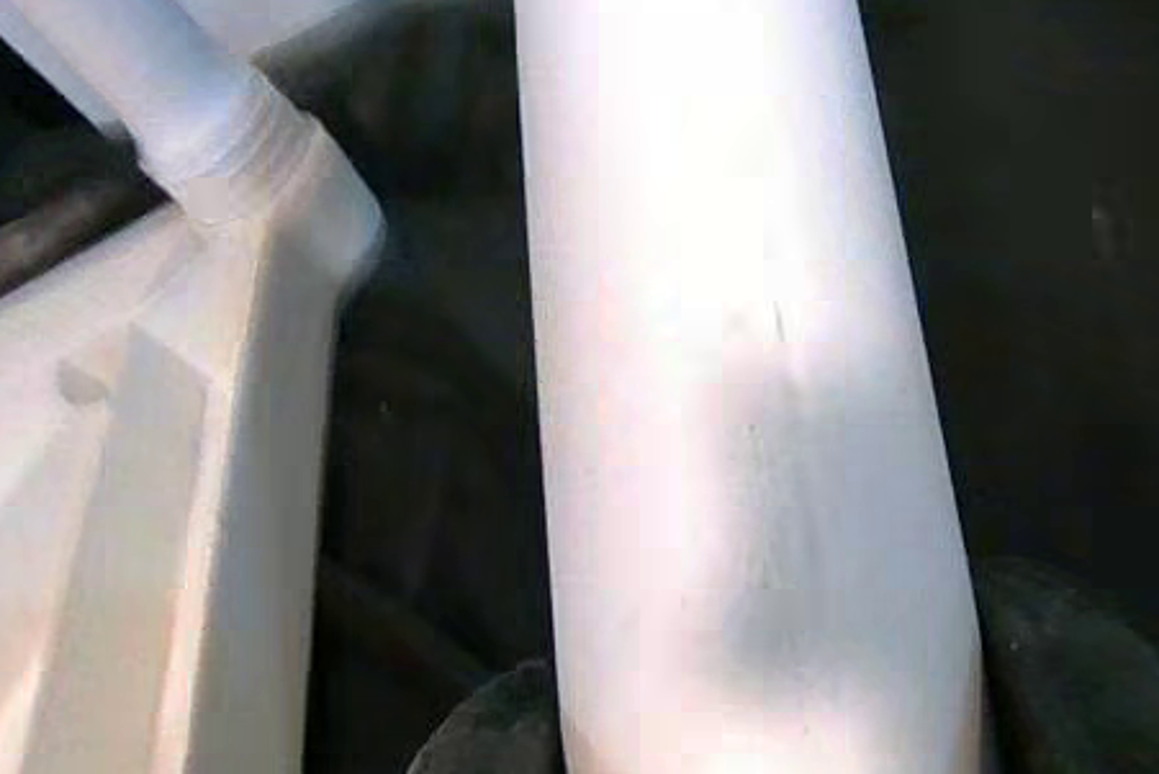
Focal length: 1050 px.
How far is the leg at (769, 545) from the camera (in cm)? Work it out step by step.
Actual span ≈ 3.4 cm
Endpoints: (551, 566), (960, 527)
Apparent span = √((960 − 551)² + (566 − 527)²) = 411 px
Depth = focal length × actual span ÷ apparent span = 1050 × 3.4 ÷ 411 = 8.7 cm
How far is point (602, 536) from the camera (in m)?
0.08
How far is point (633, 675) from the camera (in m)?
0.08
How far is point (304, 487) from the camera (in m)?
0.26
